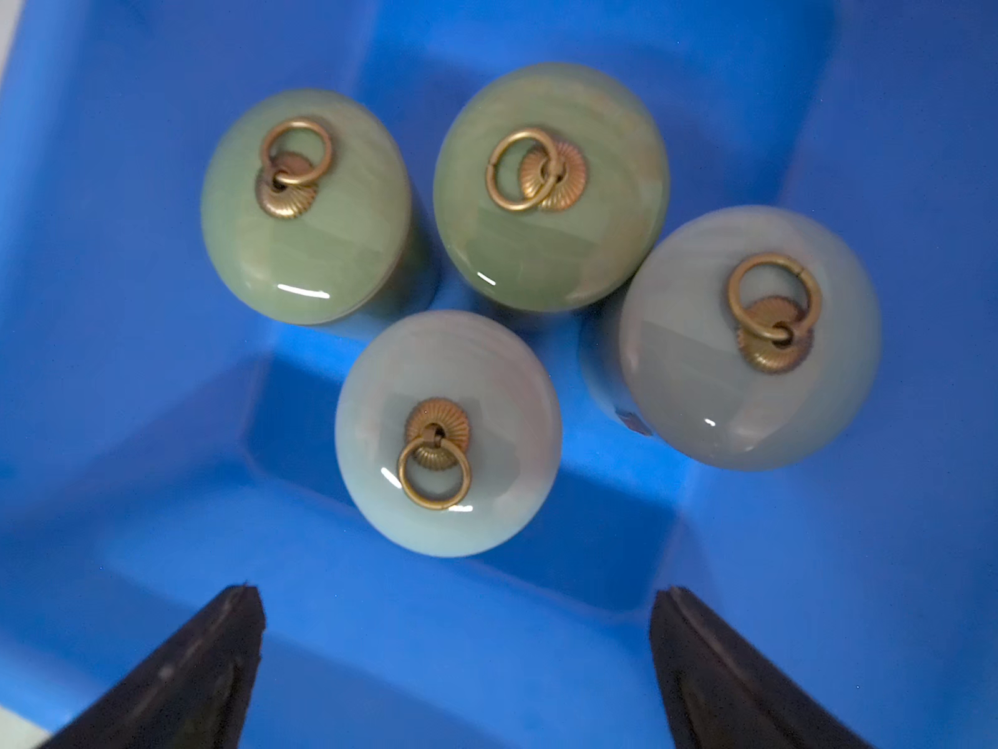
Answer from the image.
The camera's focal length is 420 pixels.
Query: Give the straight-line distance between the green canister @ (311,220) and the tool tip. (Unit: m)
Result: 0.126 m
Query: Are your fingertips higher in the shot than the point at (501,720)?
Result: yes
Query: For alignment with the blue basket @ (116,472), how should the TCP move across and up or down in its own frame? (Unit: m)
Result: 0.150 m to the left, 0.026 m down
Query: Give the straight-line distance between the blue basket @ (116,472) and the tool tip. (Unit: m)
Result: 0.171 m
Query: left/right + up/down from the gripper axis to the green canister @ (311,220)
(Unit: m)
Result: 0.056 m to the left, 0.067 m up
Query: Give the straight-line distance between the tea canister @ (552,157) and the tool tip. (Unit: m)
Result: 0.124 m
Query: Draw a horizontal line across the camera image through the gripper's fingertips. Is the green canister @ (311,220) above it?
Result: yes
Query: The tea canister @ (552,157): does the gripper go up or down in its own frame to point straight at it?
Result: up
